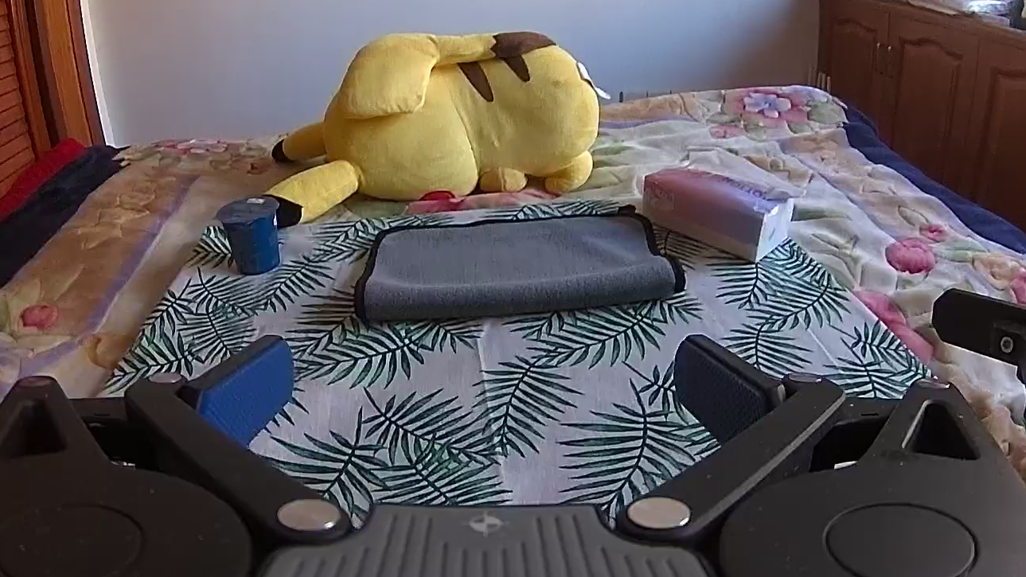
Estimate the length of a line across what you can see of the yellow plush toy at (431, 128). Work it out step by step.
Real span ≈ 21.4 cm
Opposite edges: (421, 34), (438, 190)
Span in pixels = √((438 - 421)² + (190 - 34)²) = 157 px
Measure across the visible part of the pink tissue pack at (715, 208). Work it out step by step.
Real span ≈ 7.5 cm
Opposite edges: (706, 244), (724, 176)
Span in pixels = √((724 - 706)² + (244 - 176)²) = 70 px
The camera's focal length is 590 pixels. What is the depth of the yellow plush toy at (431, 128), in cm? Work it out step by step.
Distance from the camera = focal length × real span / span in pixels = 590 × 21.4 / 157 = 80.4 cm
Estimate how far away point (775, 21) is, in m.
1.781
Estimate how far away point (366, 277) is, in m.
0.539
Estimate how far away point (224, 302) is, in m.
0.539
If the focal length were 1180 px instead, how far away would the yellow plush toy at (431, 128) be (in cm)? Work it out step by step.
Distance from the camera = focal length × real span / span in pixels = 1180 × 21.4 / 157 = 160.8 cm
